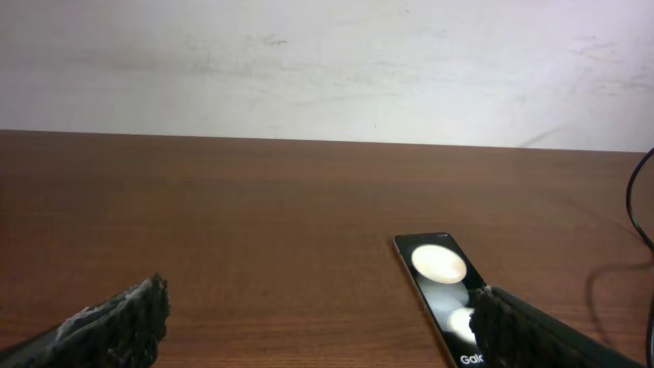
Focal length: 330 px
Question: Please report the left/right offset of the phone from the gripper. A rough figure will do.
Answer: I'd say 119 mm to the right.

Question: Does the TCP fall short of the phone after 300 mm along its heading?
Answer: No

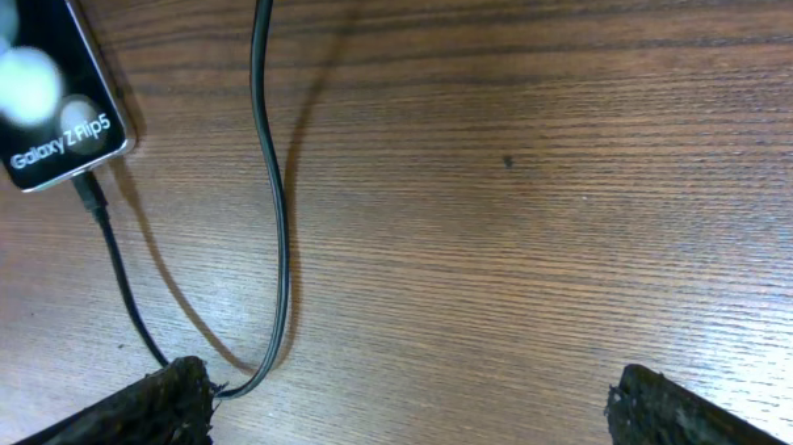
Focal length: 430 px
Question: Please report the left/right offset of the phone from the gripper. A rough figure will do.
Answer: I'd say 175 mm to the left.

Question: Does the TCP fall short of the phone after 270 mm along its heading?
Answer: No

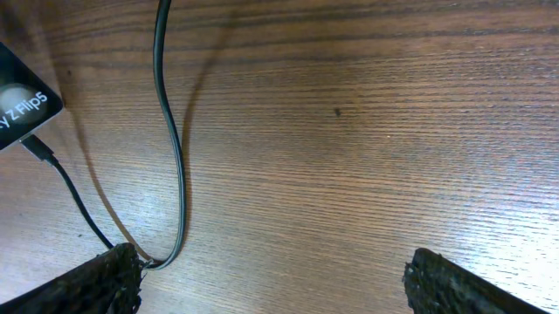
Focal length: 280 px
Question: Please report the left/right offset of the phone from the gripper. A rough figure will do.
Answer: I'd say 162 mm to the left.

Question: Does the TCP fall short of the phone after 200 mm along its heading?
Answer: No

